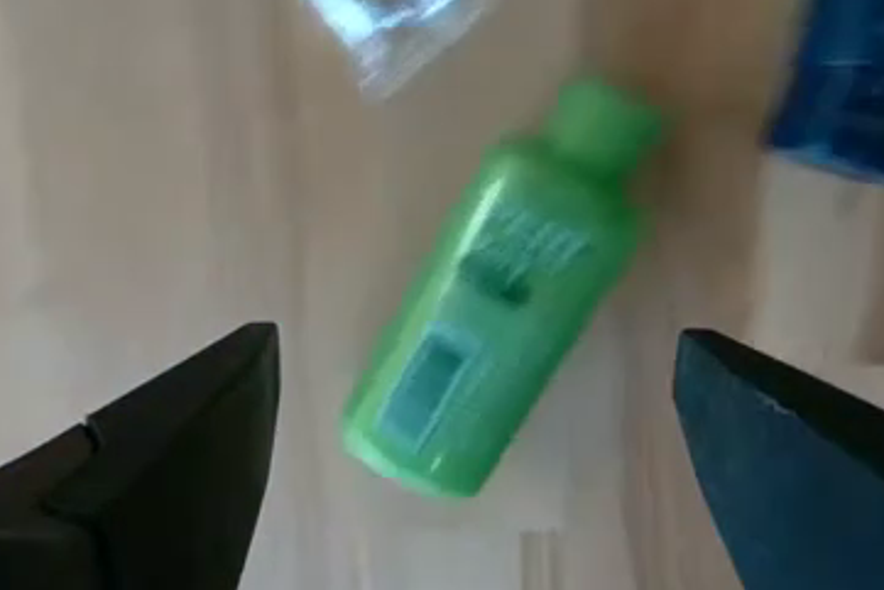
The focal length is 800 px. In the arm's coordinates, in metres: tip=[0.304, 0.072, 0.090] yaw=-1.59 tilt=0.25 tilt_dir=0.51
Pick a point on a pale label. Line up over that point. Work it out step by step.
Pale label: pixel (498, 324)
Where the gripper would land: (492, 299)
Offset right in the image: about 0.002 m
Offset up in the image: about -0.005 m
Image right, in the arm's axes = (cos(yaw), sin(yaw)) = (cos(-1.59), sin(-1.59)) = (-0.019, -1.000)
Image up, in the arm's axes = (-sin(yaw), cos(yaw)) = (1.000, -0.019)
Move = offset right * image right + offset up * image up = 0.002 * (-0.019, -1.000) + (-0.005) * (1.000, -0.019) = (-0.005, -0.002) m
New position = tip + move = (0.304, 0.072) + (-0.005, -0.002) = (0.299, 0.070) m
Length of the move = sqrt((-0.005)^2 + (-0.002)^2) = 0.005 m
Lined up already (within 0.02 m)? 0.005 < 0.02, so yes
